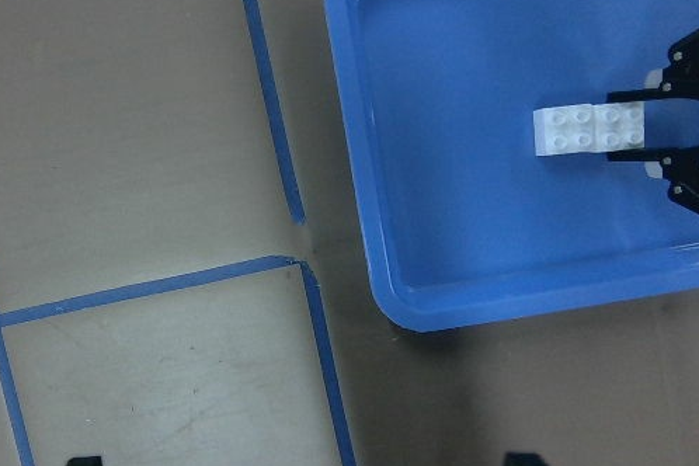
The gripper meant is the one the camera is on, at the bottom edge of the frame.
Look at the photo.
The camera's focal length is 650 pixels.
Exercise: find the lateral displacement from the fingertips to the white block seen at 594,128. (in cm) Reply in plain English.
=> 21.5 cm to the right, roughly.
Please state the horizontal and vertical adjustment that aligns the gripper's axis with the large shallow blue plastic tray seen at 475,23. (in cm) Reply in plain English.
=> The offset is 14.0 cm to the right and 16.9 cm up.
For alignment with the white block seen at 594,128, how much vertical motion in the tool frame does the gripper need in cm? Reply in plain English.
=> Roughly 9.5 cm up.
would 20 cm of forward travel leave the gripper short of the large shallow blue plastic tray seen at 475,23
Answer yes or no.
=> Yes.
